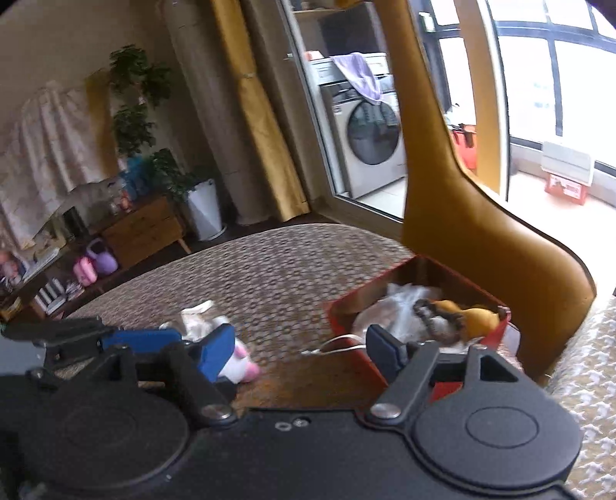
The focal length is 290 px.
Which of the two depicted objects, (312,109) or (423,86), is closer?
(423,86)

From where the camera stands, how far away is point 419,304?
1.109 ft

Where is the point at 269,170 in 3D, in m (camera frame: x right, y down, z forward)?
(-0.189, -0.536, 1.591)

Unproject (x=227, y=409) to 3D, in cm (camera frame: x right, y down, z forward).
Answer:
(-1.7, 3.4, 5.8)

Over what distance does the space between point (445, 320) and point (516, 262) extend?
0.350m

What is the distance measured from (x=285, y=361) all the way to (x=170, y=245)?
1698 millimetres

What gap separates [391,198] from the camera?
5.899 ft

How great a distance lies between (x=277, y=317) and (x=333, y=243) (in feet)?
0.713

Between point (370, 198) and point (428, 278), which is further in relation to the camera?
point (370, 198)

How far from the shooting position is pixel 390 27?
1.629ft

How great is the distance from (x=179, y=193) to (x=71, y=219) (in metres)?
0.899

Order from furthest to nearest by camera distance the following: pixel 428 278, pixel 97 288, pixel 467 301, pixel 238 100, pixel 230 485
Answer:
pixel 97 288
pixel 238 100
pixel 428 278
pixel 467 301
pixel 230 485

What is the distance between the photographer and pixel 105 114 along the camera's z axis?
1360 millimetres

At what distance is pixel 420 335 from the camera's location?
1.029 feet

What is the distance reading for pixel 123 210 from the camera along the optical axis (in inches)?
62.87

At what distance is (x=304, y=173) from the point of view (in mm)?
1658

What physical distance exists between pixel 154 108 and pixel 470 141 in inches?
87.50

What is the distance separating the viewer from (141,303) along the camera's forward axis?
2.048 feet

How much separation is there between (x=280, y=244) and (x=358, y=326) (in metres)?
0.340

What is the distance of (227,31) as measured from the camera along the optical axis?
1124mm

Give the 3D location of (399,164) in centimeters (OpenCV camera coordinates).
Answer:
(70.7, -71.9, 192.1)

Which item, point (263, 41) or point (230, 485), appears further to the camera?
point (263, 41)

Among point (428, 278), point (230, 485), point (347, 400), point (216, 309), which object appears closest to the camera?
point (230, 485)
